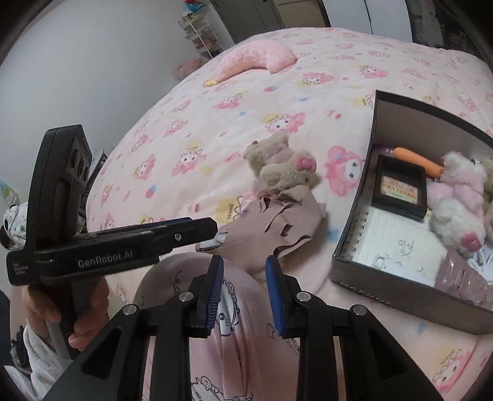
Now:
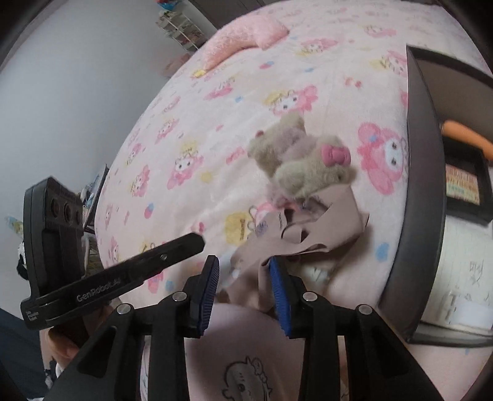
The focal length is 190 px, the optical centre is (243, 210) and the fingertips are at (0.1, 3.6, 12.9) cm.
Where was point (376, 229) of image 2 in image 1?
[330, 219]
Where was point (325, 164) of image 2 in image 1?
[296, 169]
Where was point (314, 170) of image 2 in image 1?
[288, 171]
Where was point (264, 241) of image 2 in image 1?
[247, 223]
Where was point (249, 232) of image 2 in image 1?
[235, 214]
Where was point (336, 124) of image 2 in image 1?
[313, 144]
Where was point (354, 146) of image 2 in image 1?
[322, 161]
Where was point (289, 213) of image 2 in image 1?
[267, 201]
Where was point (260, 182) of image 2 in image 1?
[249, 178]
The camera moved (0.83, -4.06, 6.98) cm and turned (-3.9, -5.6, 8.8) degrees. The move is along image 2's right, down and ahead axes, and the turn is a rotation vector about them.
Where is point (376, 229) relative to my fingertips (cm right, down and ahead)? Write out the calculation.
Match in image 1: (330, 219)
Lens distortion: too large to triangulate
Depth ≈ 14.5 cm
Right of the camera ≈ 12.3 cm
Down from the camera ≈ 1.7 cm
From the fingertips = (right, down, depth) - fingertips = (12.3, 1.7, 14.5) - (0.1, 3.6, 12.9) = (12.2, -1.9, 1.6) cm
Between the fingers? no
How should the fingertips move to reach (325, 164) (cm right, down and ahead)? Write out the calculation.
Match in image 1: (296, 169)
Lens distortion: small
Without the rotation = (296, 169) rotated by (3.9, 5.6, -8.8) degrees = (309, 144)
Shift in y = 144 - 164 = -20 px
Pixels from centre = 144 - 210 = -66 px
Depth = (focal length × move down - pixels from centre × move ahead) / shift = (190 × (-4.06) - (-66) × 6.98) / (-20) = (-771.4 - (-460.68)) / (-20) = -310.72 / (-20) = 15.5 cm
Right of the camera ≈ 7.3 cm
Down from the camera ≈ -4.1 cm
From the fingertips = (right, down, depth) - fingertips = (7.3, -4.1, 15.5) - (0.1, 3.6, 12.9) = (7.2, -7.7, 2.6) cm
Between the fingers? no
